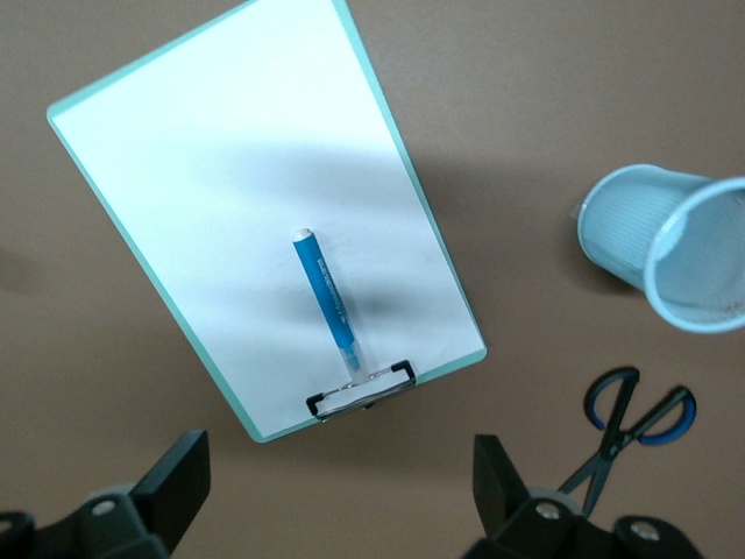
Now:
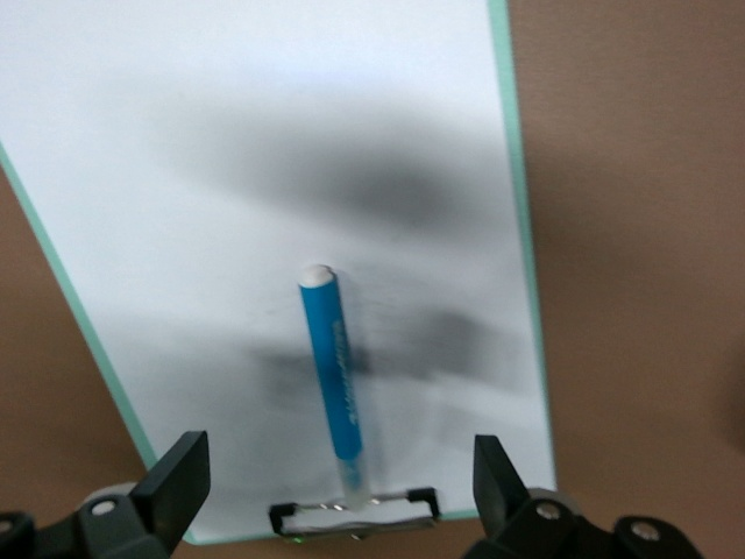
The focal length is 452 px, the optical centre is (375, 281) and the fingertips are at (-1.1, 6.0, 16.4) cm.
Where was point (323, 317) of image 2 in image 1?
[311, 258]
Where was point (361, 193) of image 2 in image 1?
[317, 182]
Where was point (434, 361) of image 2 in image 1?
[385, 273]
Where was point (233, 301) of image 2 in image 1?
[256, 263]
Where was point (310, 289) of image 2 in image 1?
[299, 242]
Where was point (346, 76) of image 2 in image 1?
[294, 123]
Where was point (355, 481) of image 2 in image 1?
[355, 362]
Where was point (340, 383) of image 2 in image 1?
[331, 298]
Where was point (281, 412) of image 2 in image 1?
[299, 327]
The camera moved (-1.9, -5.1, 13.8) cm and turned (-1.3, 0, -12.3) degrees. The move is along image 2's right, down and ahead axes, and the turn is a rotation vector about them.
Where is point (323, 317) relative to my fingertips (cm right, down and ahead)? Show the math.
Match in image 1: (311, 258)
Lens distortion: small
With the camera's turn undone = (311, 258) rotated by (1.3, 0, 12.3) degrees = (318, 235)
Parallax in y = 235 - 317 = -82 px
Pixels from centre = 235 - 281 = -46 px
Depth = (focal length * move down - pixels from centre * move ahead) / parallax = (452 * (-5.1) - (-46) * 13.8) / (-82) = (-2305.2 - (-634.8)) / (-82) = -1670.4 / (-82) = 20.4 cm
Right of the camera = (x - centre x) * depth / focal length = (323 - 375) * 20.4 / 452 = -2.3 cm
Down from the camera = (y - centre y) * depth / focal length = (317 - 281) * 20.4 / 452 = 1.6 cm
Offset = (right, down, depth) - fingertips = (-2.3, 1.6, 20.4) - (-1.1, 6.0, 16.4) = (-1.2, -4.4, 4.0) cm
Between the fingers? no
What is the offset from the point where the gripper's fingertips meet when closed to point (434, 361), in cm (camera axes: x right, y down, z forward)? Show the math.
Match in image 1: (385, 273)
Lens distortion: small
With the camera's turn undone = (385, 273) rotated by (1.3, 0, 12.3) degrees = (388, 265)
Parallax in y = 265 - 361 = -96 px
Pixels from centre = 265 - 281 = -16 px
Depth = (focal length * move down - pixels from centre * move ahead) / parallax = (452 * (-5.1) - (-16) * 13.8) / (-96) = (-2305.2 - (-220.8)) / (-96) = -2084.4 / (-96) = 21.7 cm
Right of the camera = (x - centre x) * depth / focal length = (434 - 375) * 21.7 / 452 = 2.8 cm
Down from the camera = (y - centre y) * depth / focal length = (361 - 281) * 21.7 / 452 = 3.8 cm
Offset = (right, down, depth) - fingertips = (2.8, 3.8, 21.7) - (-1.1, 6.0, 16.4) = (3.9, -2.2, 5.3) cm
Between the fingers? no
